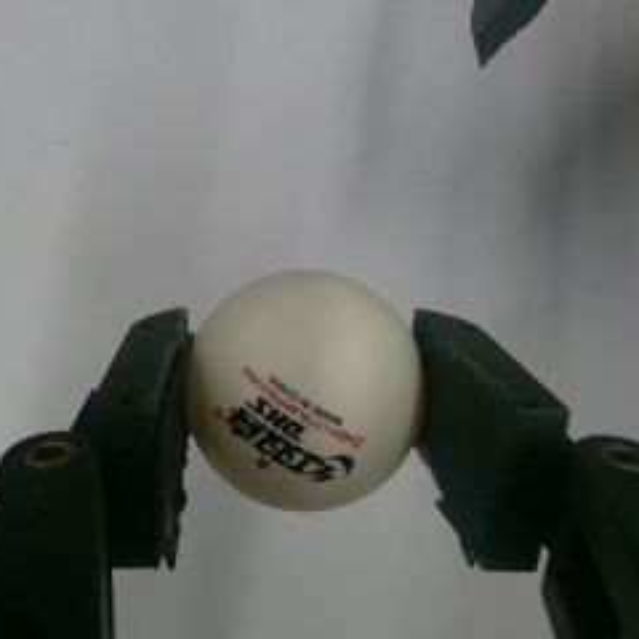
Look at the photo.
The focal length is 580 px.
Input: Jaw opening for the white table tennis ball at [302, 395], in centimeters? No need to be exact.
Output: The white table tennis ball at [302, 395] has a width of 3 cm.
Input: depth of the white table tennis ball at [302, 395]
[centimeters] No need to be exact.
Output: In this image, the depth of the white table tennis ball at [302, 395] is roughly 8 cm.
